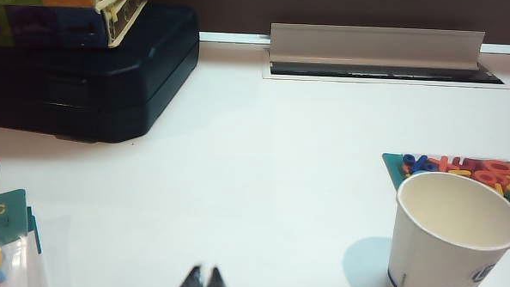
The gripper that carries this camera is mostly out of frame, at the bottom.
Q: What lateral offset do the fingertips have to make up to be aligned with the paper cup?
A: right by 0.166 m
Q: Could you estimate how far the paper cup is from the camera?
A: 0.296 m
